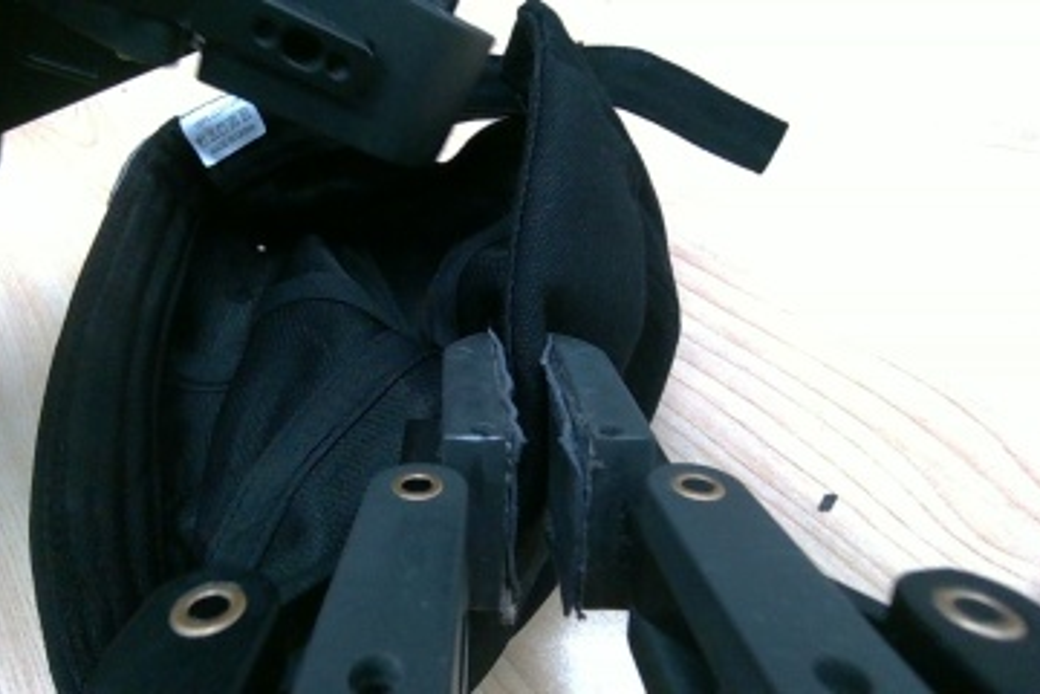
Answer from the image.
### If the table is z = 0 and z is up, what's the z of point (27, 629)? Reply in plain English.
Point (27, 629) is 0.0 cm above the table.

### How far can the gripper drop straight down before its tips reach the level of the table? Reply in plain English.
The tool tip's height over the table is 7.1 cm.

